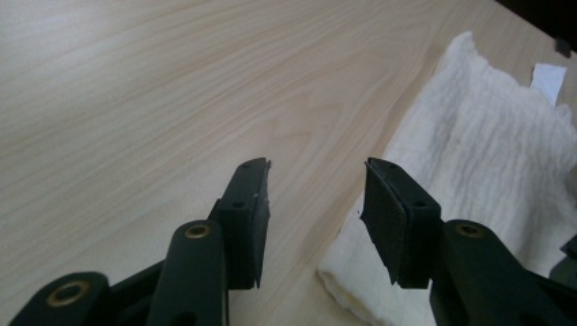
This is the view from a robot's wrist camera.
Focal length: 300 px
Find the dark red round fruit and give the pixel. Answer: No dark red round fruit in this image.
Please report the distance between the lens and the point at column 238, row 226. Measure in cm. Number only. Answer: 7.3
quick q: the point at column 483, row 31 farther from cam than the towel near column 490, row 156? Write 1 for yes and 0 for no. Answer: 1
